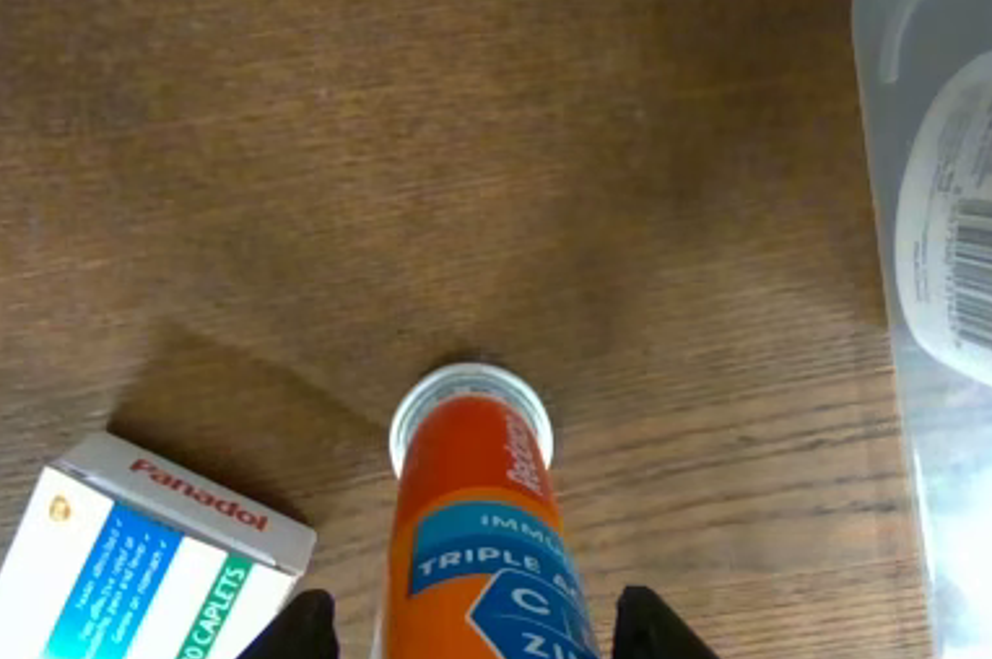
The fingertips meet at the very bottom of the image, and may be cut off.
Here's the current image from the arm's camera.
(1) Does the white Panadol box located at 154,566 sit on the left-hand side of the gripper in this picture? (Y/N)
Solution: Y
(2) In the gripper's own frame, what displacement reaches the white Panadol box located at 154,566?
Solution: 60 millimetres to the left; 35 millimetres down; 51 millimetres forward
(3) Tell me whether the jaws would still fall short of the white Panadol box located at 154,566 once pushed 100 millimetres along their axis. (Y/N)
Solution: N
